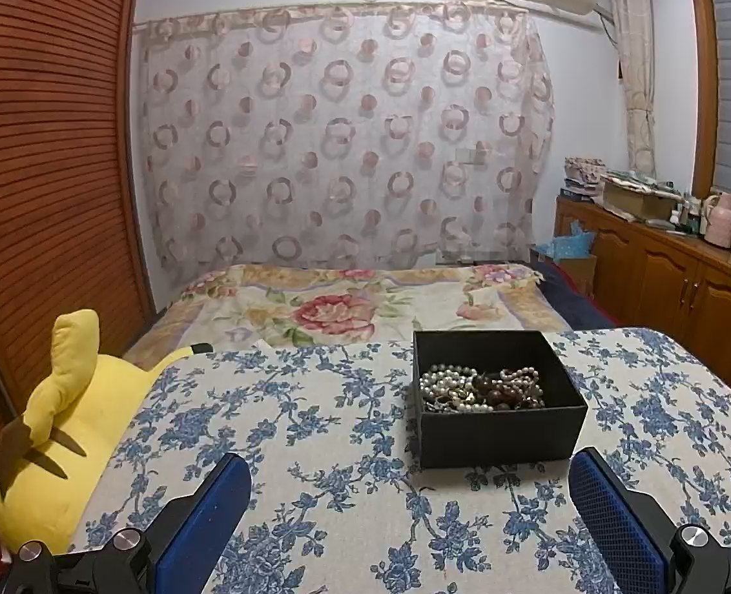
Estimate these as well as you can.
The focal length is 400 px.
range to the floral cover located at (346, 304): 1.284m
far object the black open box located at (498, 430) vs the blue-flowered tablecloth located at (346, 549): the black open box
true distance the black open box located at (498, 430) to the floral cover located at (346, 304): 1.035m
